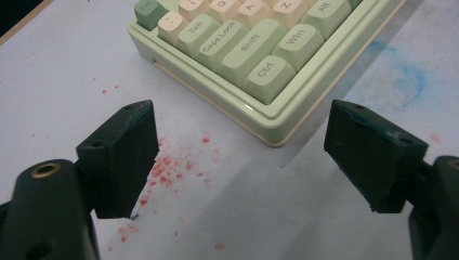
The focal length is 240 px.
The depth of the Ctrl key located at 273,73 is eleven centimetres.
The depth of the keyboard located at 260,54 is twelve centimetres.
In reality, the Ctrl key located at 273,73 is two centimetres wide.
